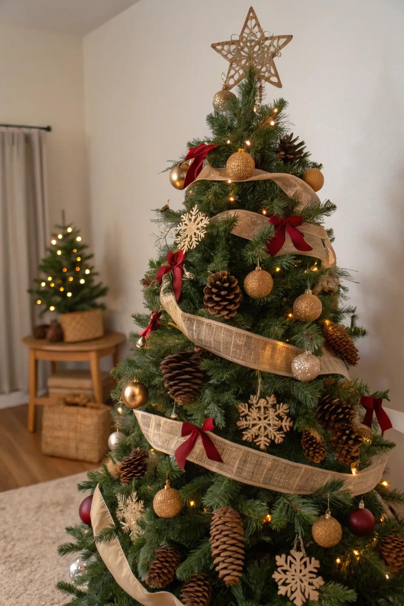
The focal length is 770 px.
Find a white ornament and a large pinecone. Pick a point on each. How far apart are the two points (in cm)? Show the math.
White ornament: pixel (264, 420), depth ≈ 143.6 cm
Large pinecone: pixel (228, 544), depth ≈ 136.5 cm
Gap across the image ≈ 22.1 cm
Depth gap = 143.6 - 136.5 = 7.1 cm
Total distance = √(gap across the image² + depth gap²) = √(22.1² + 7.1²) = 23.2 cm
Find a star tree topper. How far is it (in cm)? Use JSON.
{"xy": [252, 53], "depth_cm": 161.8}
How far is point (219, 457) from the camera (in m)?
1.424
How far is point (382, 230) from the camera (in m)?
1.904
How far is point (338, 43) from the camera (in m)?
1.978
